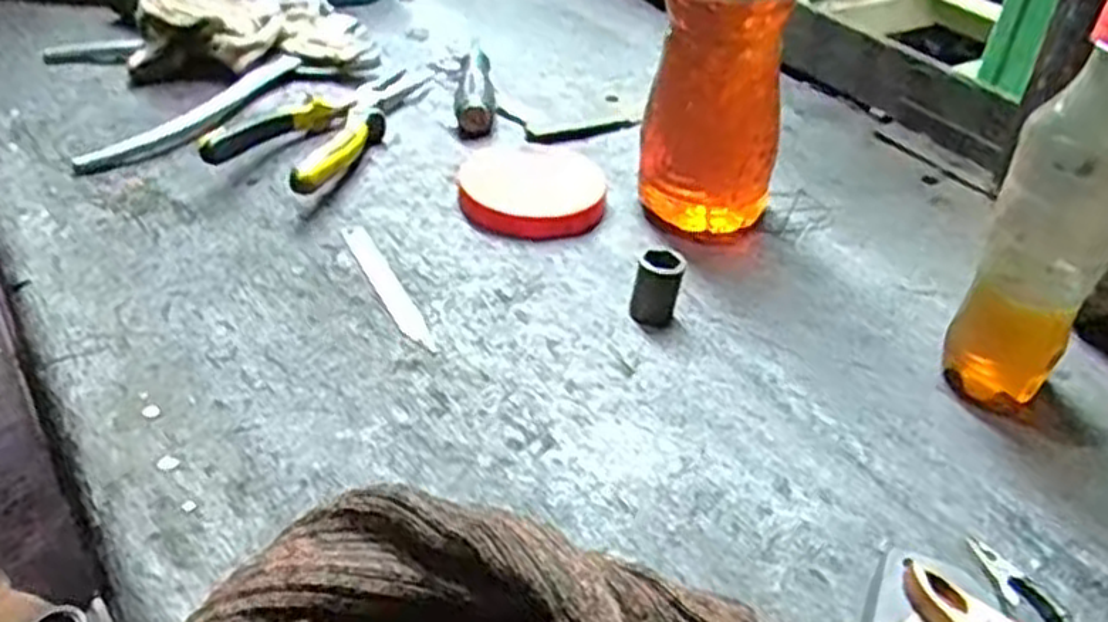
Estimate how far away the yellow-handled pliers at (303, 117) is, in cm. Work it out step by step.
Edges: (198, 154), (431, 78)
Real span parallel to the image plane ≈ 16.4 cm
Span in pixels = √((431 - 198)² + (154 - 78)²) = 245 px
Focal length ≈ 930 px
Distance from the camera = focal length · real span / span in pixels = 930 · 16.4 / 245 = 62.3 cm
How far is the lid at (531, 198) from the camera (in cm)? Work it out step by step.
Edges: (457, 192), (607, 192)
Real span parallel to the image plane ≈ 9.2 cm
Span in pixels = 607 - 457 = 150 px
Distance from the camera = focal length · real span / span in pixels = 930 · 9.2 / 150 = 57.0 cm
